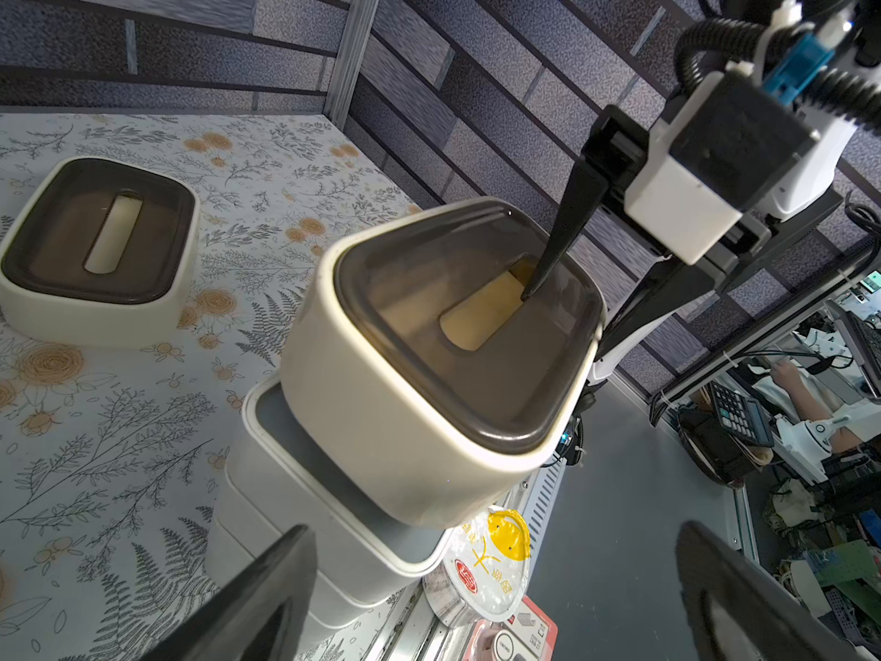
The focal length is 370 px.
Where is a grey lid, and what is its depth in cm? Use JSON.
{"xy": [411, 276], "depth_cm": 16.5}
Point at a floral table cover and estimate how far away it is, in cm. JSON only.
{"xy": [95, 434], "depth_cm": 32.1}
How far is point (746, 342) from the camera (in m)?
0.728
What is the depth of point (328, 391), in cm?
13.5
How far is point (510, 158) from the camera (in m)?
0.793
